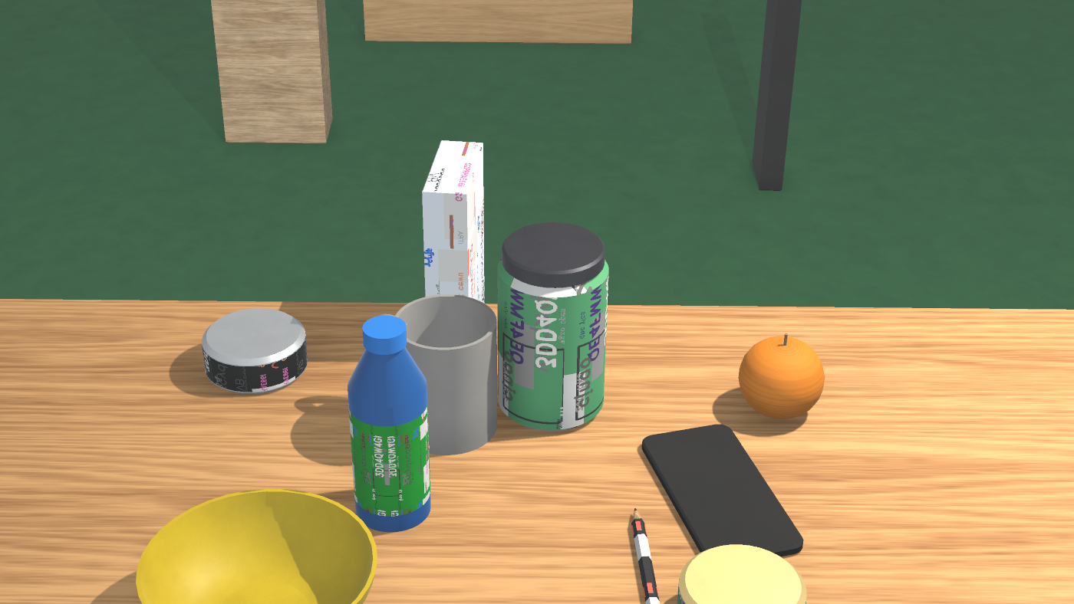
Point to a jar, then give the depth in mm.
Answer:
(551, 326), 1179 mm

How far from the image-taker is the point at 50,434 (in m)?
1.229

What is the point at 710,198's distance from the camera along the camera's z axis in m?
3.580

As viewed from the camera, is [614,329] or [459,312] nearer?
[459,312]

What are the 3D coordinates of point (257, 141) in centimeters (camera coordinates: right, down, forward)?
(-67.9, -39.0, 379.2)

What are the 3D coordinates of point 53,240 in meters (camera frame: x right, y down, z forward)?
(-1.048, -0.134, 3.382)

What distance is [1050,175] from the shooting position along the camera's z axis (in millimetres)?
3697

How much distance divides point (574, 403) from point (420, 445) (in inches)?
6.40

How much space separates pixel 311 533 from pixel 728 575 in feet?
0.953

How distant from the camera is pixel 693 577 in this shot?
1042 millimetres

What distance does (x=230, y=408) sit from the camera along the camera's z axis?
1.261 m

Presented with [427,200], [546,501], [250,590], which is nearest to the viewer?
[250,590]

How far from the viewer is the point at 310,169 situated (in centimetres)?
368.0

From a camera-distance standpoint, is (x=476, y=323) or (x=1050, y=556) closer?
(x=1050, y=556)

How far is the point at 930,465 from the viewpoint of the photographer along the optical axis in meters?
1.206

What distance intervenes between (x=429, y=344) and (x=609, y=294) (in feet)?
6.510

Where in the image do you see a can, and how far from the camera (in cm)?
(255,351), 126.8 cm

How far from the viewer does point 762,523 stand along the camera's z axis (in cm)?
113.3

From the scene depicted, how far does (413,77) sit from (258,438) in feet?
9.849
